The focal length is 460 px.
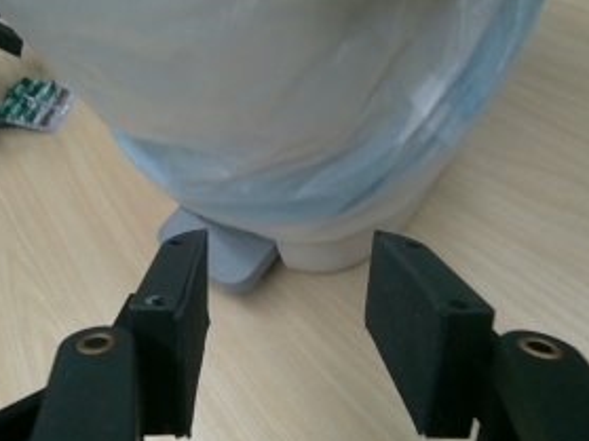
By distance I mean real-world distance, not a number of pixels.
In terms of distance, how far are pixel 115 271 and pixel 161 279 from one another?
0.718ft

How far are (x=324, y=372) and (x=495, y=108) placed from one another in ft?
0.672

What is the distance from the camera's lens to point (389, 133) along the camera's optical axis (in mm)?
169

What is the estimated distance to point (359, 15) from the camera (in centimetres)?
12.9

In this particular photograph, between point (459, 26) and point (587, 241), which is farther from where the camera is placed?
point (587, 241)

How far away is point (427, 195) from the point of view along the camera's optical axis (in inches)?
11.04

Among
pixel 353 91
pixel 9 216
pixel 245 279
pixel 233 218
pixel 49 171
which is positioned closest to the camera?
pixel 353 91

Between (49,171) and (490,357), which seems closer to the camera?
(490,357)

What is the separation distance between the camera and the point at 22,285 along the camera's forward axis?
282 millimetres

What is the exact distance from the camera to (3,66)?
1.434 feet

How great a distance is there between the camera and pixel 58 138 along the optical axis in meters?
0.361

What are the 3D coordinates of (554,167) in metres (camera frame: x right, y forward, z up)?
(0.148, 0.282, 0.030)

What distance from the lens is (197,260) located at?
9.0 centimetres

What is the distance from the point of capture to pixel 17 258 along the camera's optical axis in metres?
0.296

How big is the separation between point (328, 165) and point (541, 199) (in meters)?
0.159

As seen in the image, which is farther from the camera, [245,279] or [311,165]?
[245,279]

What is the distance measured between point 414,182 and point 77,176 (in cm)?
25.5

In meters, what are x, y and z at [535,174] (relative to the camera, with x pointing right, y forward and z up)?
(0.137, 0.281, 0.026)

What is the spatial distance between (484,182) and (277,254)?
13.0 centimetres

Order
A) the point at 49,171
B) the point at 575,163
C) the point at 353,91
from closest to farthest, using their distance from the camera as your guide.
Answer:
the point at 353,91
the point at 575,163
the point at 49,171

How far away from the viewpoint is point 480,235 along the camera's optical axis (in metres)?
0.262

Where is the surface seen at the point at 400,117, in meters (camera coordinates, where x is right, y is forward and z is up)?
(0.036, 0.168, 0.036)
